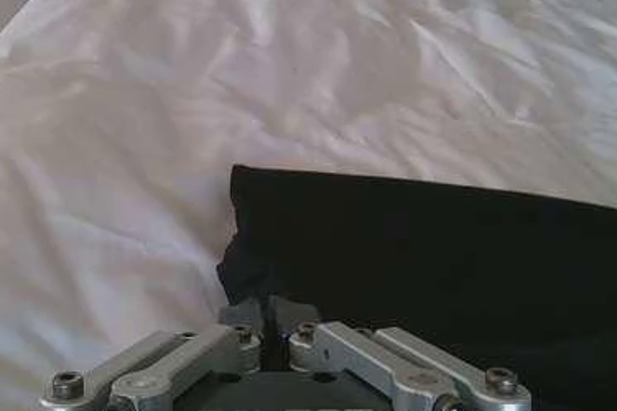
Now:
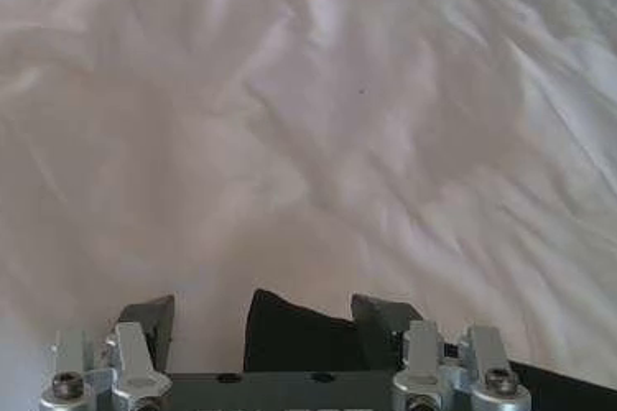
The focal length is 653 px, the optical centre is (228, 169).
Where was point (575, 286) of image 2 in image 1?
[442, 151]
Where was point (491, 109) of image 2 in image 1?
[394, 66]
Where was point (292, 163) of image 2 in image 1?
[250, 114]
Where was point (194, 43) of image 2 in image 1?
[171, 57]
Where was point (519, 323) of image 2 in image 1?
[403, 172]
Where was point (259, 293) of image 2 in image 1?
[237, 167]
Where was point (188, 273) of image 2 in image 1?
[196, 169]
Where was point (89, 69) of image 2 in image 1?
[109, 80]
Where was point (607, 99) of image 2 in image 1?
[488, 46]
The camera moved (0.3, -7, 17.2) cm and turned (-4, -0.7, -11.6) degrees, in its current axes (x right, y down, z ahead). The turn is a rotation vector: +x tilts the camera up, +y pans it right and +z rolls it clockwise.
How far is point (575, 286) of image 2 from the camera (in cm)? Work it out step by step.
Match in image 1: (442, 151)
Lens distortion: small
Corrected for the turn = (442, 151) rotated by (4, 0.7, 11.6) degrees = (455, 150)
Disparity in y = 150 - 286 = -136 px
Pixels from centre = 150 - 169 = -19 px
Depth = (focal length * move down - pixels from centre * move ahead) / disparity = (653 * (-7) - (-19) * 17.2) / (-136) = (-4571 - (-326.8)) / (-136) = -4244.2 / (-136) = 31.2 cm
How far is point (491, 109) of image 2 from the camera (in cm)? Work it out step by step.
Match in image 1: (394, 66)
Lens distortion: small
Corrected for the turn = (394, 66) rotated by (4, 0.7, 11.6) degrees = (427, 56)
Disparity in x = 427 - 491 = -64 px
Pixels from centre = 427 - 228 = 199 px
Depth = (focal length * move right - pixels from centre * move ahead) / disparity = (653 * 0.3 - 199 * 17.2) / (-64) = (195.9 - 3422.8) / (-64) = -3226.9 / (-64) = 50.4 cm
